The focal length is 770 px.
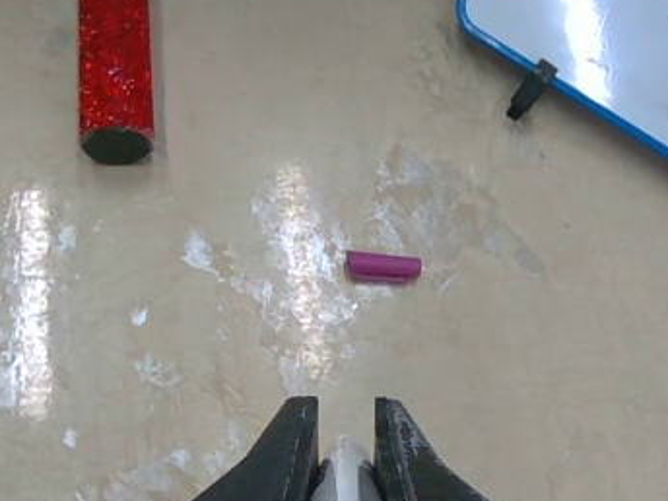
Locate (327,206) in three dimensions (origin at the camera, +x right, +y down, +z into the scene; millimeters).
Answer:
(-4, -24, 443)

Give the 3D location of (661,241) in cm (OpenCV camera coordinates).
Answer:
(20.1, -0.5, 46.6)

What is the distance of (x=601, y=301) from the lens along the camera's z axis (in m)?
0.441

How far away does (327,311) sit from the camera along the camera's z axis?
0.414 meters

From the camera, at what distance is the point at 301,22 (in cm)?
49.9

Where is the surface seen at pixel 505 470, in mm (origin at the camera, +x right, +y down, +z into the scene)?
(90, 115, 389)

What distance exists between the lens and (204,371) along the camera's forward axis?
391mm

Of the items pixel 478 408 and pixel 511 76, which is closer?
pixel 478 408

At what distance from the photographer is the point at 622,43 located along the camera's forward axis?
467 millimetres

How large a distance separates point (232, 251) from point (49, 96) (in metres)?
0.141

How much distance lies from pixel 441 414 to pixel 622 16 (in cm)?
26.3

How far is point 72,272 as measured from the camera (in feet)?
1.327

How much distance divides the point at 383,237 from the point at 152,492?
186 millimetres

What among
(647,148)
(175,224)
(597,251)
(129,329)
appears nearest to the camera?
(129,329)

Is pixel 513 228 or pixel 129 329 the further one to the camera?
pixel 513 228

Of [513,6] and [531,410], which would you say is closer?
[531,410]

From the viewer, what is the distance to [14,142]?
0.434 metres

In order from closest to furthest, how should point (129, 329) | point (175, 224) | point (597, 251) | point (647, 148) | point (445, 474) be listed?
1. point (445, 474)
2. point (129, 329)
3. point (175, 224)
4. point (597, 251)
5. point (647, 148)

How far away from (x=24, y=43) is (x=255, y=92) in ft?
0.449

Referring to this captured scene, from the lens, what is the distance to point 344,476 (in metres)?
0.109

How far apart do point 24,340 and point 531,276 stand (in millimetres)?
278

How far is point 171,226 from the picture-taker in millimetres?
424

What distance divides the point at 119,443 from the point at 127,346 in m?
0.050
